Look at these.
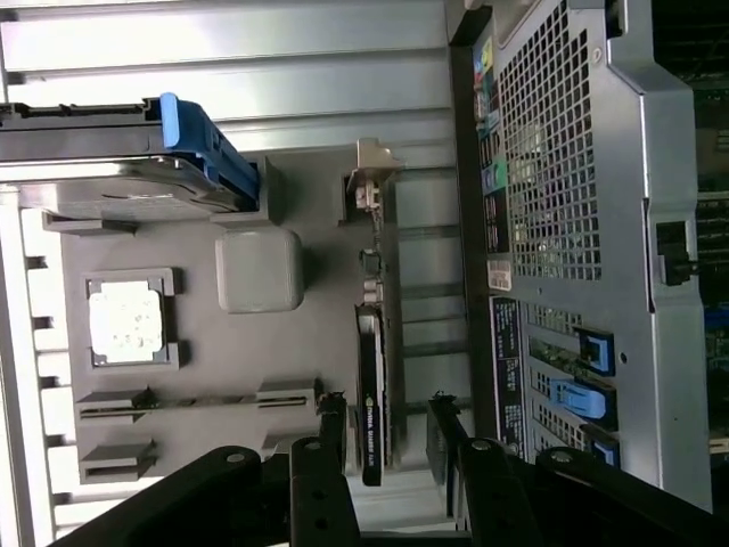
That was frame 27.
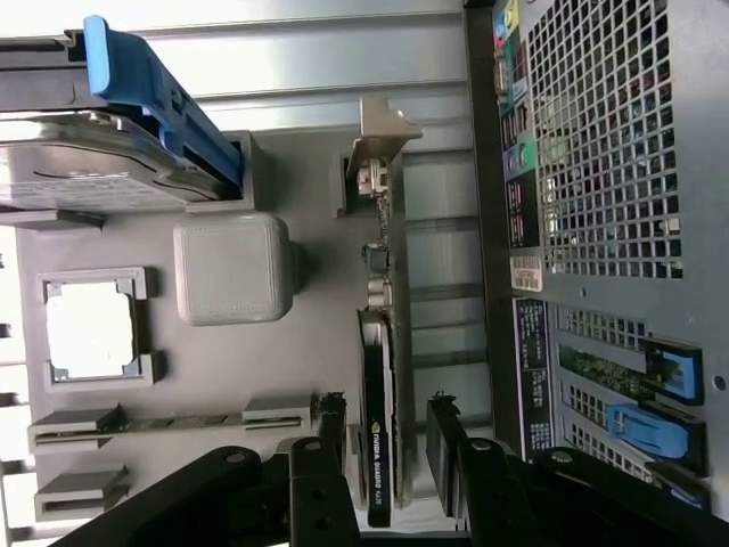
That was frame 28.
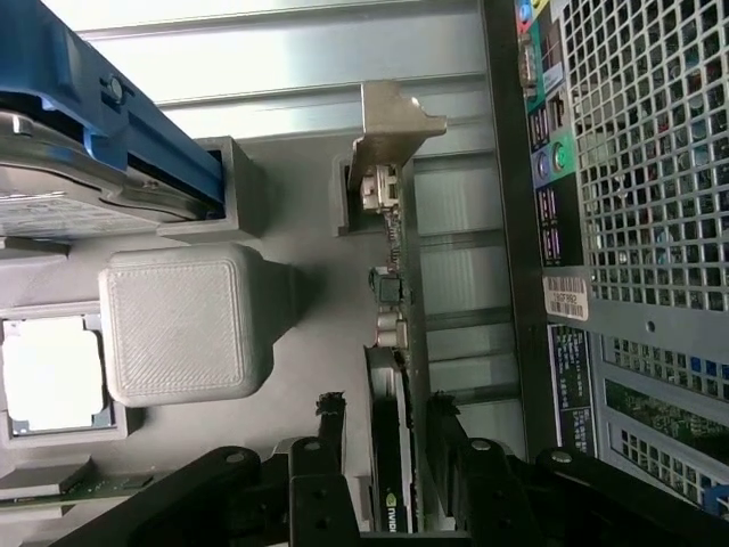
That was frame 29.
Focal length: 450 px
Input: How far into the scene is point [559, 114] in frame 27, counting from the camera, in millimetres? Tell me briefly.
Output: It's roughly 181 millimeters from the lens.
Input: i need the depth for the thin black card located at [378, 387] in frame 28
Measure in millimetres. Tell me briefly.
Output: 181 millimeters from the camera.
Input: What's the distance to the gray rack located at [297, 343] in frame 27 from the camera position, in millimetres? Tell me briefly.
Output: I'd estimate 291 millimeters.
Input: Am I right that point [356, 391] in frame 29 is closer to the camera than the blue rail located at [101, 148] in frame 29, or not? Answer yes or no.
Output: No
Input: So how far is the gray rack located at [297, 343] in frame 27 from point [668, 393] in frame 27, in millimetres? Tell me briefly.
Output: About 206 millimeters.
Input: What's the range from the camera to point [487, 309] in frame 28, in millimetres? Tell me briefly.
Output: It's about 247 millimeters away.
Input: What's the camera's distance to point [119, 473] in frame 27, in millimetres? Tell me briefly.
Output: 268 millimeters.
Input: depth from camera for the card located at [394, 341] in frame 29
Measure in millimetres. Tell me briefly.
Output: Roughly 151 millimeters from the viewpoint.
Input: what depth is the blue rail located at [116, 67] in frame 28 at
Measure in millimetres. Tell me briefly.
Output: I'd say 94 millimeters.
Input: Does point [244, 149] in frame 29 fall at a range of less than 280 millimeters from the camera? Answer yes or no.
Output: Yes
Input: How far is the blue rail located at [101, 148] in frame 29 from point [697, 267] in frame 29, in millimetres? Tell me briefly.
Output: That's roughly 145 millimeters.
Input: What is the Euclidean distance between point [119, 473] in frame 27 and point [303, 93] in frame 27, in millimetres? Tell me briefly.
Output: Around 263 millimeters, point to point.
